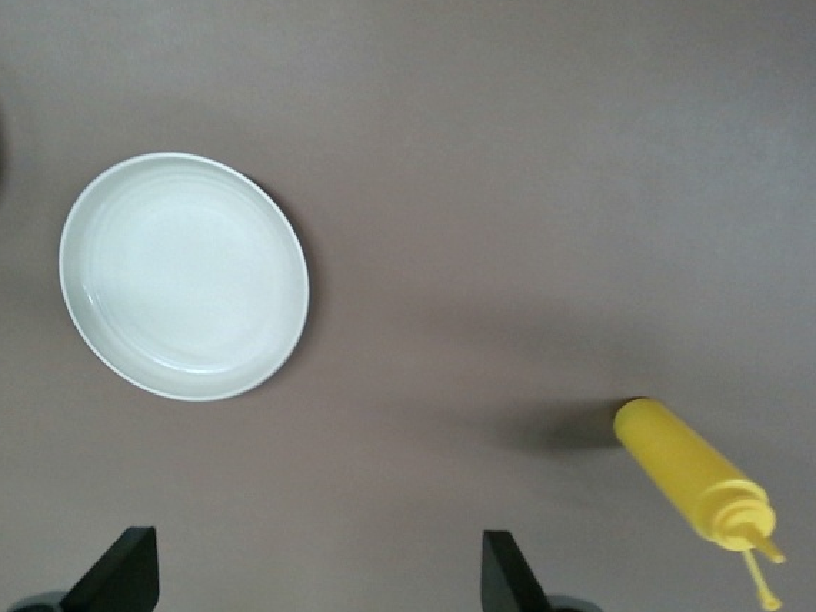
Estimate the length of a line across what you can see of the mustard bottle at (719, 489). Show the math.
True size ≈ 4.5 cm
Edge pixels: (686, 518), (739, 472)
Size in the image = √((739 - 686)² + (518 - 472)²) = 70 px
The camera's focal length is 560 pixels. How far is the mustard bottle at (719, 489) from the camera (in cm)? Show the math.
Distance from the camera = focal length · true size / size in the image = 560 · 4.5 / 70 = 36.0 cm
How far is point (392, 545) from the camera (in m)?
0.535
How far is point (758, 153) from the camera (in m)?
0.408
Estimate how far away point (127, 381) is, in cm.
49.2
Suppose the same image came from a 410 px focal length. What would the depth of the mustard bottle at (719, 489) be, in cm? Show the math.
Distance from the camera = focal length · true size / size in the image = 410 · 4.5 / 70 = 26.4 cm
